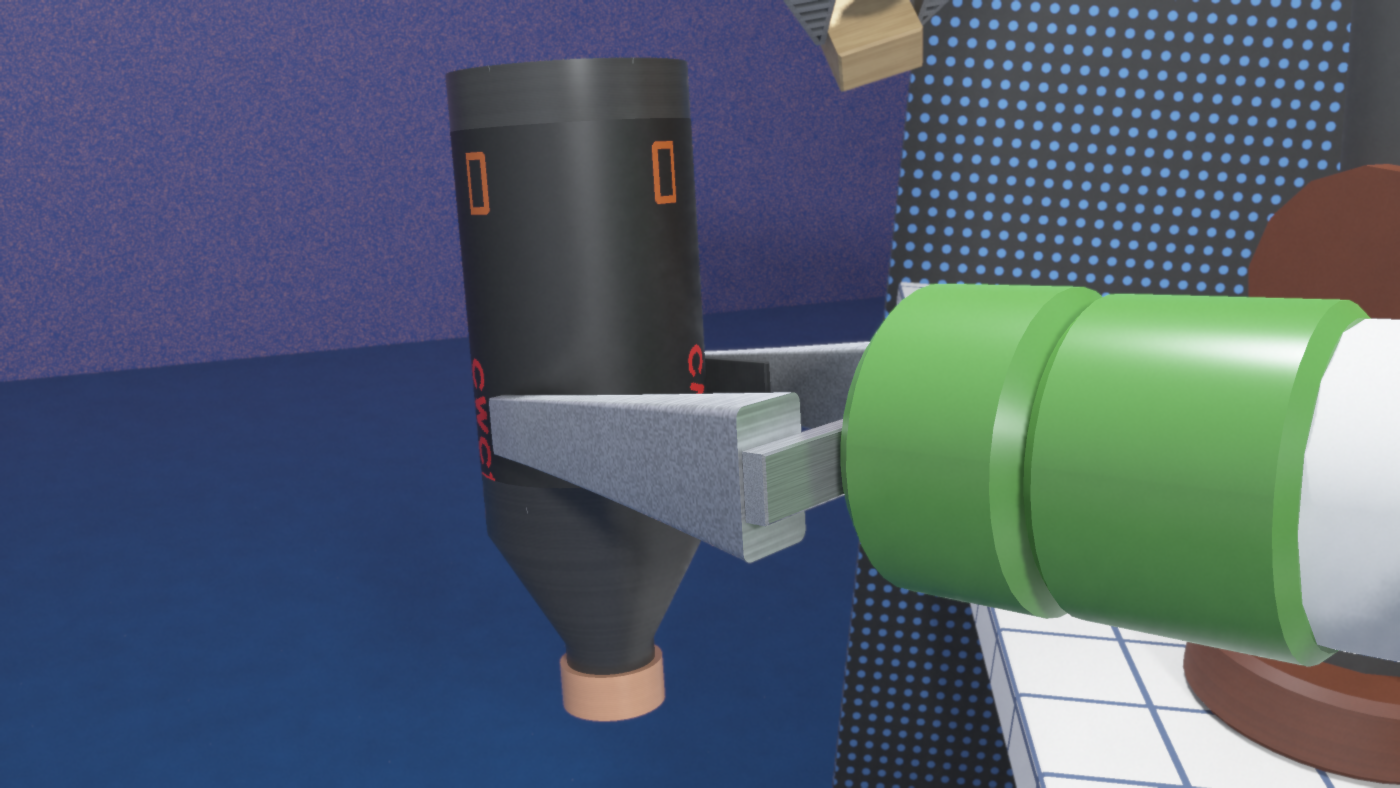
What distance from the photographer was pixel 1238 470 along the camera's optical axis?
0.212 metres

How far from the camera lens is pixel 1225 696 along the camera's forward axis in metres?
0.524

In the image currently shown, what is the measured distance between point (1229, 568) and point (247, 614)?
6.128ft

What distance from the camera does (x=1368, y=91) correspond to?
471 mm

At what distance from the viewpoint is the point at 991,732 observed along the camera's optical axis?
1402mm

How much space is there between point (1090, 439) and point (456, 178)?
186 millimetres

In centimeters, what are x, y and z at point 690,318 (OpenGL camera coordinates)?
(-0.3, 2.0, -34.4)

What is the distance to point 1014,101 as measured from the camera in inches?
46.82

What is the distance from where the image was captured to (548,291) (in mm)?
325

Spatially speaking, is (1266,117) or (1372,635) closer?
(1372,635)

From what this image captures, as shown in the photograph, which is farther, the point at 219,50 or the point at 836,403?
the point at 219,50

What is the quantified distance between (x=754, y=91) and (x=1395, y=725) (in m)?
3.185

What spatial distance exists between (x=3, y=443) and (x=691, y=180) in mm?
2503

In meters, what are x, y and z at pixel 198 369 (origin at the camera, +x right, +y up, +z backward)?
(-1.151, 0.056, -2.936)

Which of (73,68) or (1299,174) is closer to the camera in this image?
(1299,174)

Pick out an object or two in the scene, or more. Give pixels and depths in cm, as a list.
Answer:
- block [872,41]: 71.5 cm

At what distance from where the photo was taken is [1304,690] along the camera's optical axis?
49.6 cm

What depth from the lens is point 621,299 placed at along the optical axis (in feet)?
1.073
